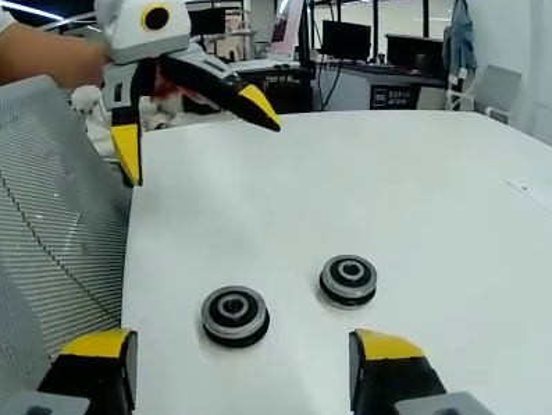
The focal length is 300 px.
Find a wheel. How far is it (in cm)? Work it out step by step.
Pixel: (235, 315)
Edges: (200, 316), (269, 316)
Size in pixels = 269 - 200 = 69 px
True size: about 4.4 cm
Depth = focal length * true size / size in pixels = 300 * 4.4 / 69 = 19.1 cm
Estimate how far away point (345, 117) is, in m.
0.660
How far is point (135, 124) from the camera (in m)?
0.221
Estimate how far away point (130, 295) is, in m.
0.218
